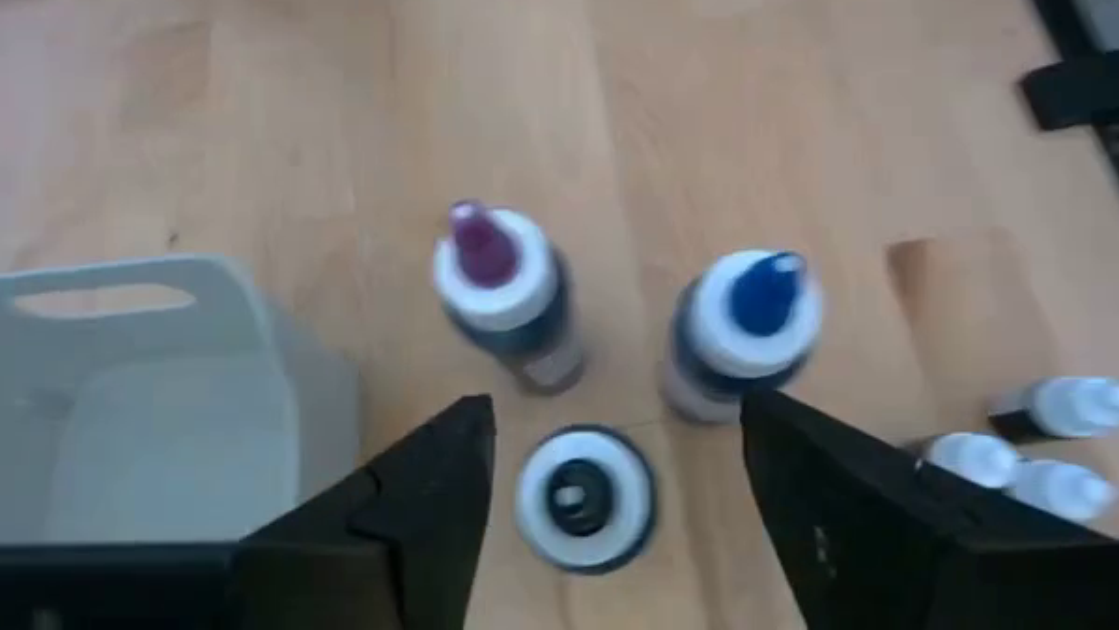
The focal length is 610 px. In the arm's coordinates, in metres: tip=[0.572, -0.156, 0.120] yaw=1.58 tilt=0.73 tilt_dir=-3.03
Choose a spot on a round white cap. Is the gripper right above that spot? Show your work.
Round white cap: at (974, 455)
Where the gripper would land: (614, 423)
Offset right in the picture ≈ 0.100 m
Offset up in the picture ≈ -0.002 m
Picture right, in the arm's axes = (cos(yaw), sin(yaw)) = (cos(1.58), sin(1.58)) = (-0.009, 1.000)
Picture up, in the arm's axes = (-sin(yaw), cos(yaw)) = (-1.000, -0.009)
Move = offset right × picture right + offset up × picture up = 0.100 × (-0.009, 1.000) + (-0.002) × (-1.000, -0.009) = (0.001, 0.100) m
Target = tip + move = (0.572, -0.156) + (0.001, 0.100) = (0.573, -0.056) m
Distance to move = √(0.001² + 0.100²) = 0.100 m
Lined up (within 0.02 m)? 0.100 ≥ 0.02, so no
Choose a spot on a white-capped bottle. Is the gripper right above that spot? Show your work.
White-capped bottle: at (1069, 406)
Where the gripper would land: (614, 423)
Offset right in the picture ≈ 0.131 m
Offset up in the picture ≈ 0.012 m
Picture right, in the arm's axes = (cos(yaw), sin(yaw)) = (cos(1.58), sin(1.58)) = (-0.009, 1.000)
Picture up, in the arm's axes = (-sin(yaw), cos(yaw)) = (-1.000, -0.009)
Move = offset right × picture right + offset up × picture up = 0.131 × (-0.009, 1.000) + 0.012 × (-1.000, -0.009) = (-0.013, 0.131) m
Target = tip + move = (0.572, -0.156) + (-0.013, 0.131) = (0.559, -0.025) m
Distance to move = √((-0.013)² + 0.131²) = 0.132 m
Lined up (within 0.02 m)? 0.132 ≥ 0.02, so no
